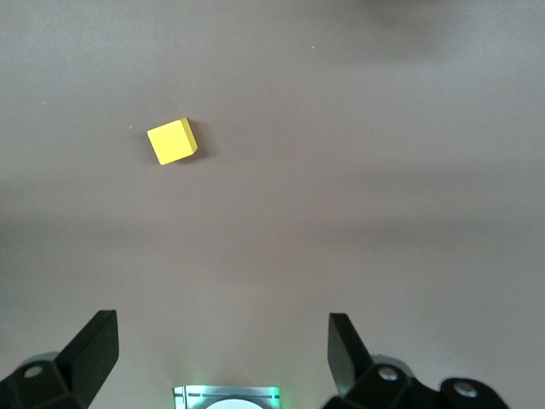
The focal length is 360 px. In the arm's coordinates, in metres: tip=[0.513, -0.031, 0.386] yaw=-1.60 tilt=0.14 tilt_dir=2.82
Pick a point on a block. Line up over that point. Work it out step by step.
Block: pixel (173, 140)
Going straight down, the gripper lands at: (250, 165)
Offset right in the image ≈ -0.102 m
Offset up in the image ≈ 0.044 m
Image right, in the arm's axes = (cos(yaw), sin(yaw)) = (cos(-1.60), sin(-1.60)) = (-0.029, -1.000)
Image up, in the arm's axes = (-sin(yaw), cos(yaw)) = (1.000, -0.029)
Move = offset right × image right + offset up × image up = -0.102 × (-0.029, -1.000) + 0.044 × (1.000, -0.029) = (0.047, 0.101) m
New position = tip + move = (0.513, -0.031) + (0.047, 0.101) = (0.560, 0.070) m
Distance to move = √(0.047² + 0.101²) = 0.111 m
Lined up before the move (within 0.02 m)? 0.111 ≥ 0.02, so no
